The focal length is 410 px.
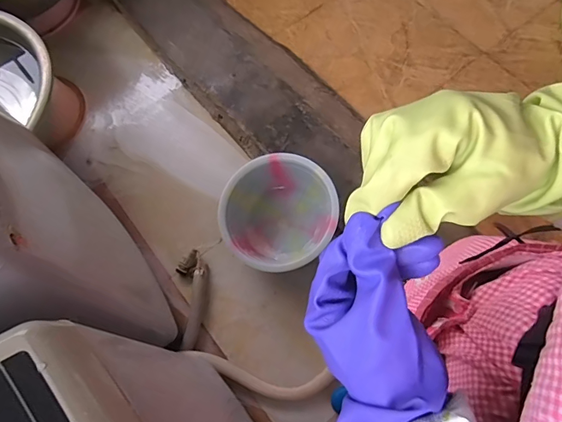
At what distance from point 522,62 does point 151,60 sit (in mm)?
1388

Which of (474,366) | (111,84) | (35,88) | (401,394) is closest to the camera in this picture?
(401,394)

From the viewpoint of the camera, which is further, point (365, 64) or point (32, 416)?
point (365, 64)

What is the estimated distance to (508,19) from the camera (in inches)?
63.78

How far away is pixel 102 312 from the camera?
2.265 feet

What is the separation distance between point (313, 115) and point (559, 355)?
1277mm

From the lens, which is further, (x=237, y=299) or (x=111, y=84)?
(x=111, y=84)

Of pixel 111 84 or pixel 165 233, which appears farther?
pixel 111 84

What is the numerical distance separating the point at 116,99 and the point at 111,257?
2.465 ft

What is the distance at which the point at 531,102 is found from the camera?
0.917 feet

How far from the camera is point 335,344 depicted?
0.817ft

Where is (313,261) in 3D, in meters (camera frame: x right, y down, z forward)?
(0.091, 0.142, 1.163)

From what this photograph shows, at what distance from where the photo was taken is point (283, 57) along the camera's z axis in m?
1.561

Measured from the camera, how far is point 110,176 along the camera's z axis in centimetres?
139.8

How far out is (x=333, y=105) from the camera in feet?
4.806

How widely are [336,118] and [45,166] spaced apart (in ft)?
2.953

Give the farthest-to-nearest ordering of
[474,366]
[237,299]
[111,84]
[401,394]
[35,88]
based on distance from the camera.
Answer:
[111,84]
[35,88]
[237,299]
[474,366]
[401,394]

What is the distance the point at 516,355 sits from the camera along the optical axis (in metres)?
0.297

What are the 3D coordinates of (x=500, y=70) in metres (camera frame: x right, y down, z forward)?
(0.811, -0.520, 1.529)

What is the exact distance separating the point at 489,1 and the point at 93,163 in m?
1.662

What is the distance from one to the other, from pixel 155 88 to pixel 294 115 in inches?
20.65

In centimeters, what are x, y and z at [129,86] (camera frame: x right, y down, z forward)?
(-56.3, -46.1, 152.5)

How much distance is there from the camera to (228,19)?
5.285 ft
